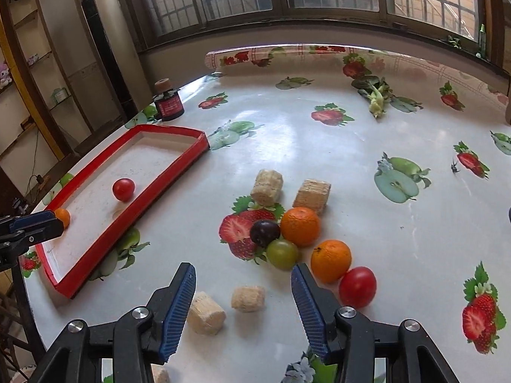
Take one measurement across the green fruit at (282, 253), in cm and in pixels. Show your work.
Physical span ≈ 2.6 cm
Endpoints: (274, 266), (290, 241)
Span in the image = √((290 - 274)² + (266 - 241)²) = 30 px
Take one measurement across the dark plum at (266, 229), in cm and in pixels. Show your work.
Physical span ≈ 2.8 cm
Endpoints: (252, 241), (276, 222)
Span in the image = √((276 - 252)² + (241 - 222)²) = 31 px
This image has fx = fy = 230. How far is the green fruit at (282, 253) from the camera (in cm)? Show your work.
Depth = focal length · physical span / span in the image = 230 · 2.6 / 30 = 19.9 cm
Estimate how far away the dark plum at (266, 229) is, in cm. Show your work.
Depth = focal length · physical span / span in the image = 230 · 2.8 / 31 = 20.8 cm
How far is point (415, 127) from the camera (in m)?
0.301
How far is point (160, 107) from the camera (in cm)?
45.2
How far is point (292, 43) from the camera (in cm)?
109.9
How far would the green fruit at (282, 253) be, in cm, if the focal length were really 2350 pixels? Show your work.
Depth = focal length · physical span / span in the image = 2350 · 2.6 / 30 = 203.7 cm
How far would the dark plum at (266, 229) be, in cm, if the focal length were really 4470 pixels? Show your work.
Depth = focal length · physical span / span in the image = 4470 · 2.8 / 31 = 403.7 cm
